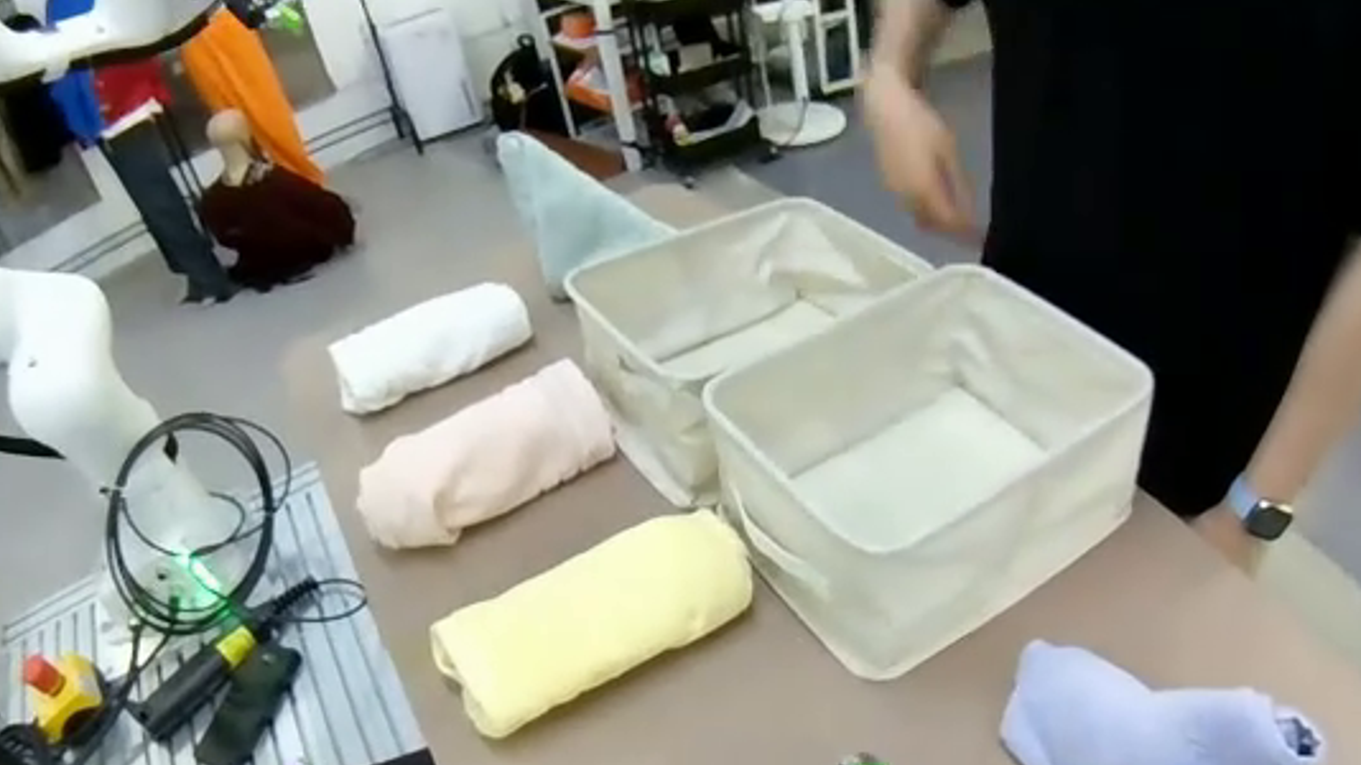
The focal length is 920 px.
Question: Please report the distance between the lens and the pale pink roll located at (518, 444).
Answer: ~79 centimeters.

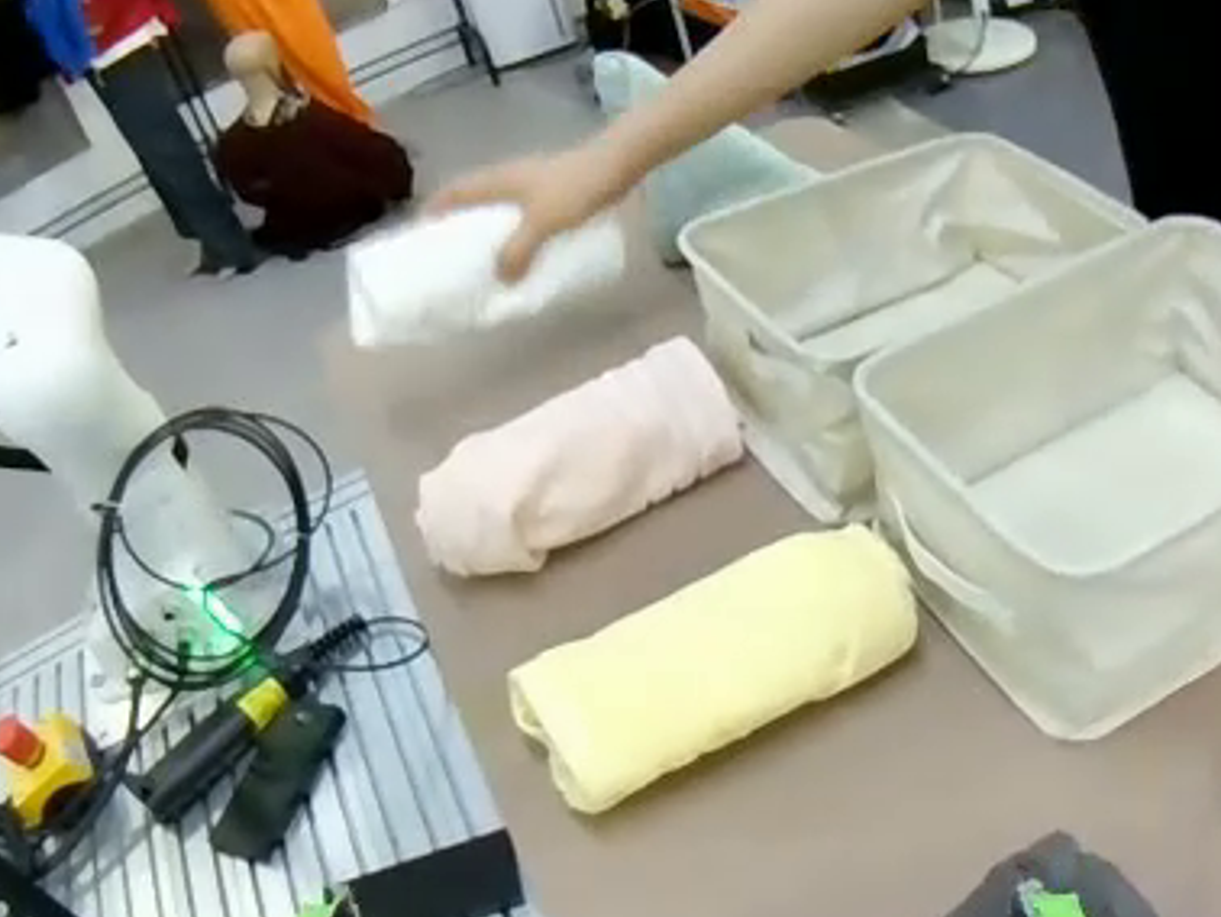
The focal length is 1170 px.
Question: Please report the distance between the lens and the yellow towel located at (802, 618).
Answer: ~64 centimeters.

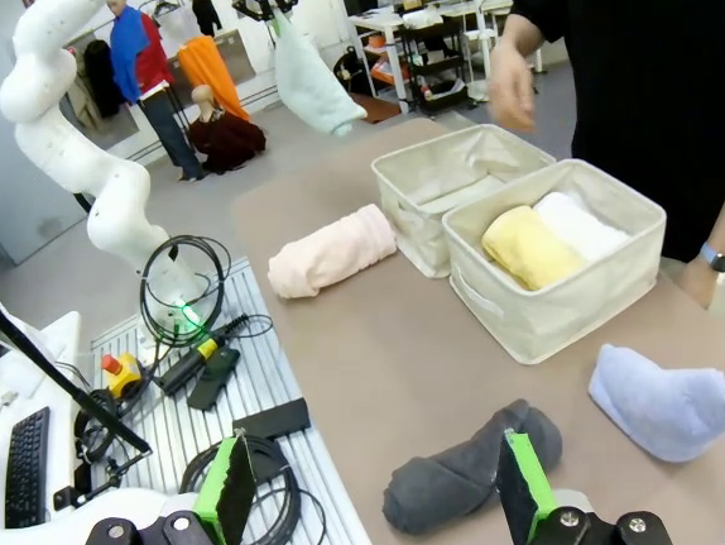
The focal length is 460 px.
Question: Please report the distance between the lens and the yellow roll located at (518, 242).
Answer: ~67 centimeters.

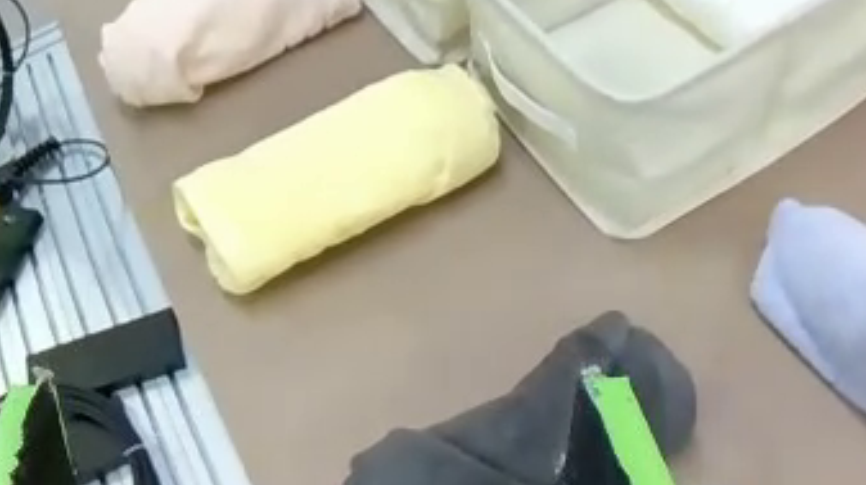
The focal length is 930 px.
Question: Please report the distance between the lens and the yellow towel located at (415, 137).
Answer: ~63 centimeters.

